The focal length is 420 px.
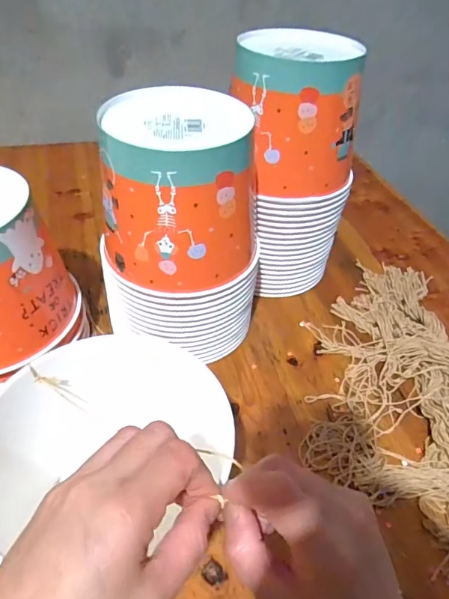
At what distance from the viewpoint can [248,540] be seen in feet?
0.712

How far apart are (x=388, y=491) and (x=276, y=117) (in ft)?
1.199

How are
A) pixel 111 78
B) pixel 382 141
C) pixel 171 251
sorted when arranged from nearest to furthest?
pixel 171 251 < pixel 111 78 < pixel 382 141

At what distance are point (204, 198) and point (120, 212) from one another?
75mm

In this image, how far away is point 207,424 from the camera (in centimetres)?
29.0

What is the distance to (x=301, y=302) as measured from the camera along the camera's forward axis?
0.555 meters

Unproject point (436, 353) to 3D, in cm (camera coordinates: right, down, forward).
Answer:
(23.5, 6.0, 46.9)

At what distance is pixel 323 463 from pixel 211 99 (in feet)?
1.173

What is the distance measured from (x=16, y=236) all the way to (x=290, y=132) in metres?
0.274

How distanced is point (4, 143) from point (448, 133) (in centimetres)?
110.3

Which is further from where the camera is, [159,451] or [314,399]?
[314,399]

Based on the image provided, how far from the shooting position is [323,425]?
42.7 centimetres

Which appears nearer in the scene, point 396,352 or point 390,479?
point 390,479

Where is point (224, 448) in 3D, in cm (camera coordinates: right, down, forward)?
(0.0, 9.6, 27.2)

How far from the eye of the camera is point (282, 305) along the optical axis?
0.549m

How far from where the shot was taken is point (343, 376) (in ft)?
1.542

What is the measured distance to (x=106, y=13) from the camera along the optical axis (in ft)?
2.326

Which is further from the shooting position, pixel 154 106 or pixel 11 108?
pixel 11 108

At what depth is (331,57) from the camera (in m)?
0.428

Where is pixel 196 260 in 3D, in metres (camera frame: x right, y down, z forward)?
(-0.025, -0.035, 0.373)

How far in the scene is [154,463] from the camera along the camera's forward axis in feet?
0.655

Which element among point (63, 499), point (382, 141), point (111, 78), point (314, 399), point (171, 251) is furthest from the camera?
point (382, 141)

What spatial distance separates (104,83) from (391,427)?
0.738m
